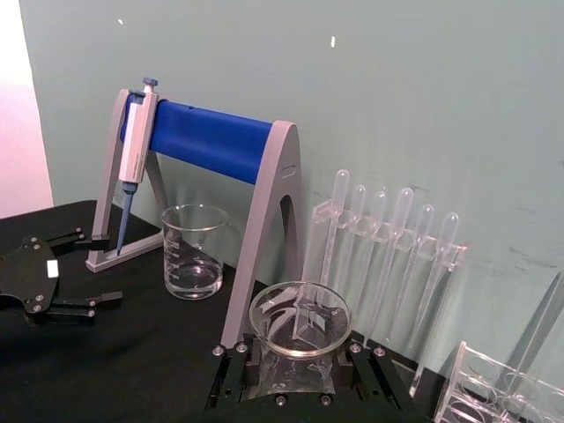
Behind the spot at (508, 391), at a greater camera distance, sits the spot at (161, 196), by 24 centimetres.
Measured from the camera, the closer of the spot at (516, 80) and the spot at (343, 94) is the spot at (516, 80).
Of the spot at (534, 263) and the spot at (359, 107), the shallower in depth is the spot at (534, 263).
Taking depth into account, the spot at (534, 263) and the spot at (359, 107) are 24 centimetres apart.
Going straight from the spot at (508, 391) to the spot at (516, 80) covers 32 centimetres.
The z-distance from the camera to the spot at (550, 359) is 35 centimetres.
